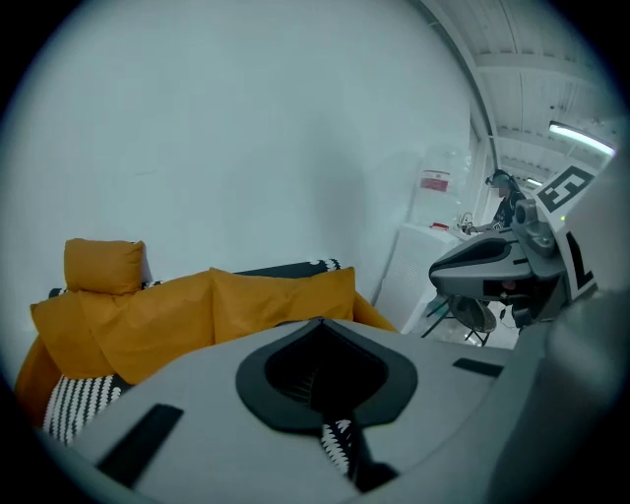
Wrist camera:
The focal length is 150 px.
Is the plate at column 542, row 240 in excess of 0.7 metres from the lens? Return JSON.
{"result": null}
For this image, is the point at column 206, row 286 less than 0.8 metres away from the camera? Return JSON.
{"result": true}
